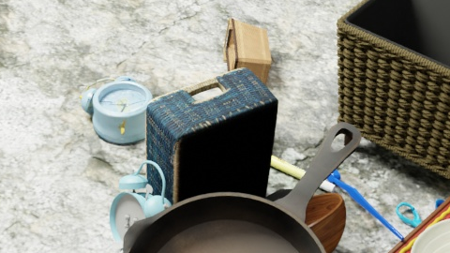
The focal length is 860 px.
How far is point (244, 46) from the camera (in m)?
1.286
